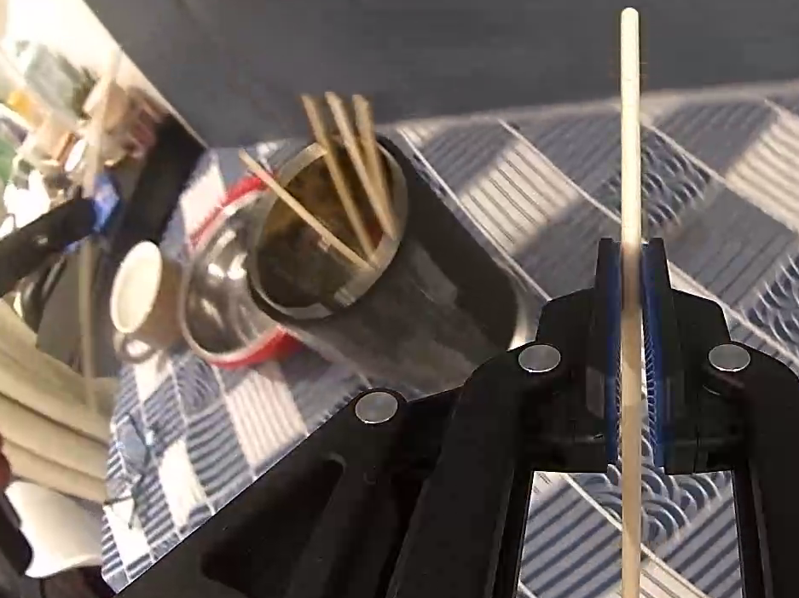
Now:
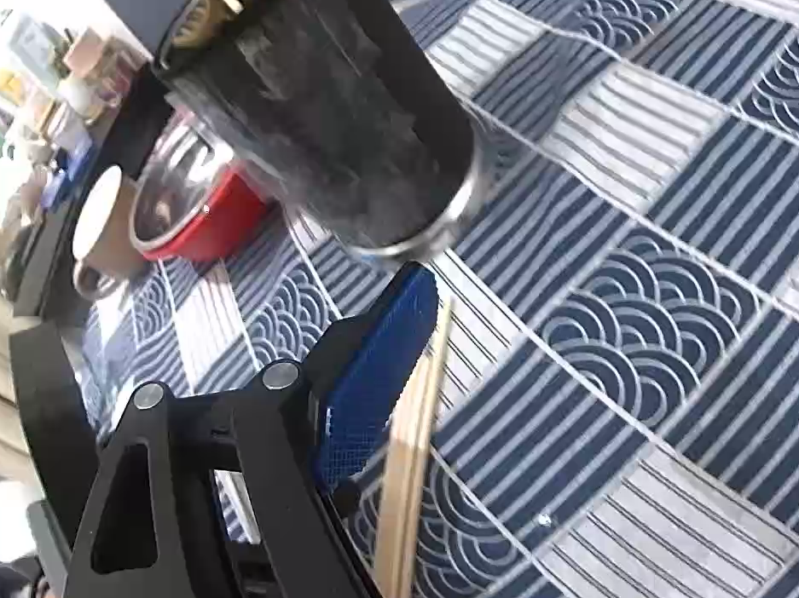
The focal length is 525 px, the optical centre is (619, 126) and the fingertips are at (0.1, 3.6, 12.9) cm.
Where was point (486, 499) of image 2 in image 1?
[530, 586]
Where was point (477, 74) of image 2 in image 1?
[517, 231]
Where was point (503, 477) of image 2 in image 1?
[544, 572]
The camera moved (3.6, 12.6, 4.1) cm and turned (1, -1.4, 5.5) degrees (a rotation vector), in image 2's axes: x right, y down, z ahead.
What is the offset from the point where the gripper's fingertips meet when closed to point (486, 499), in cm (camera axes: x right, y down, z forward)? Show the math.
Match in image 1: (530, 586)
Lens distortion: too large to triangulate
Estimated depth ≈ 17.5 cm
Right of the camera ≈ -5.6 cm
Down from the camera ≈ 15.7 cm
From the fingertips = (right, down, depth) - fingertips = (-5.6, 15.7, 17.5) - (0.1, 3.6, 12.9) = (-5.7, 12.1, 4.6) cm
Is that point where the fingertips would close? no
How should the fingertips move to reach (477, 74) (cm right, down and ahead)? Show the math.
Match in image 1: (517, 231)
Lens distortion: small
Corrected for the turn = (517, 231) rotated by (-1, 1.4, -5.5) degrees = (541, 249)
Disparity in y = 249 - 74 = 175 px
Pixels from centre = 249 - 126 = 123 px
Depth = (focal length · move down - pixels from centre · move ahead) / disparity = (525 · 12.6 - 123 · 4.1) / 175 = (6615 - 504.3) / 175 = 6110.7 / 175 = 34.9 cm
Right of the camera ≈ -9.7 cm
Down from the camera ≈ -3.6 cm
From the fingertips = (right, down, depth) - fingertips = (-9.7, -3.6, 34.9) - (0.1, 3.6, 12.9) = (-9.8, -7.2, 22.0) cm
Is that point where the fingertips would close? no
